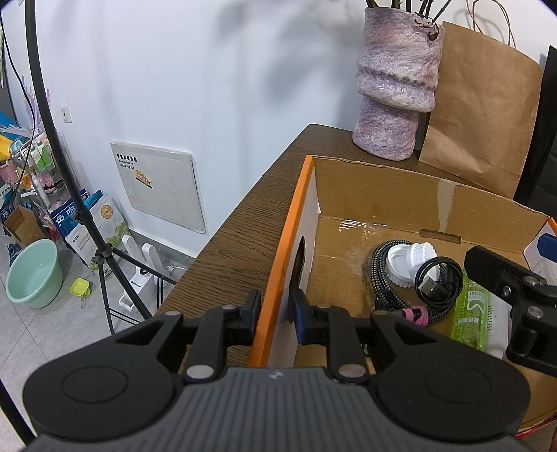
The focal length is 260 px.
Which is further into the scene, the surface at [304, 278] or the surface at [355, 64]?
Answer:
The surface at [355, 64], it's more distant.
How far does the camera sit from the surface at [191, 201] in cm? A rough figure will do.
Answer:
About 83 centimeters from the camera.
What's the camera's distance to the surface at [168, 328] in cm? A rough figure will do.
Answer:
It's 8 centimeters away.
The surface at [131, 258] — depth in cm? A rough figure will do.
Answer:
Its depth is about 73 centimeters.
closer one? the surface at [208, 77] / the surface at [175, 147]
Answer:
That's the surface at [208, 77].
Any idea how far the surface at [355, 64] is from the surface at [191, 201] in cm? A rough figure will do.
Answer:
The distance is about 65 centimeters.
